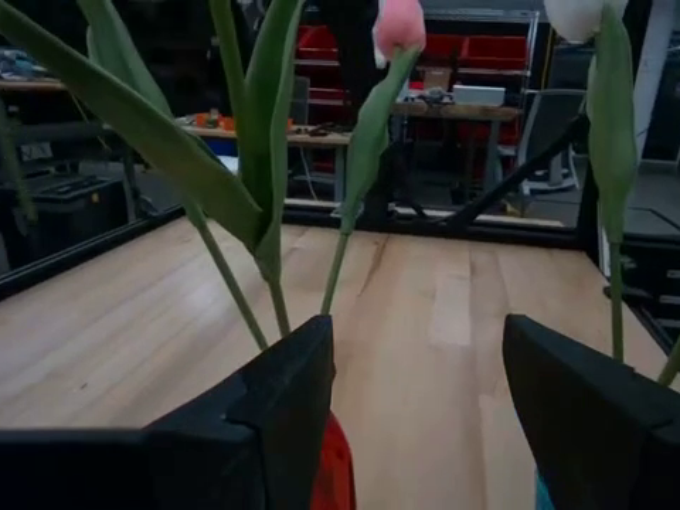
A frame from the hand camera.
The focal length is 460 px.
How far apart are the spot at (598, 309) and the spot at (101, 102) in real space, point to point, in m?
0.580

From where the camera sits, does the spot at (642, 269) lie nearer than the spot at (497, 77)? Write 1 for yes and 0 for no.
1

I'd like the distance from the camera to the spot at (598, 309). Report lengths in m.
0.538

